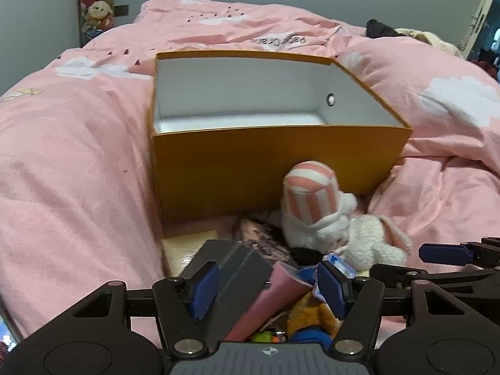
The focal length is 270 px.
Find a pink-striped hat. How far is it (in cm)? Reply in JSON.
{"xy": [311, 186], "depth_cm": 25.3}
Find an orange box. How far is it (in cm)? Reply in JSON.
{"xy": [234, 119], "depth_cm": 42.7}
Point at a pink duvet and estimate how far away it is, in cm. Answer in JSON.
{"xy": [66, 219], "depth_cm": 13.4}
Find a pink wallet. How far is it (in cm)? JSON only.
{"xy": [285, 289], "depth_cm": 22.8}
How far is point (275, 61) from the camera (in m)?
0.387
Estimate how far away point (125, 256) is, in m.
0.152
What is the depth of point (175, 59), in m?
0.326
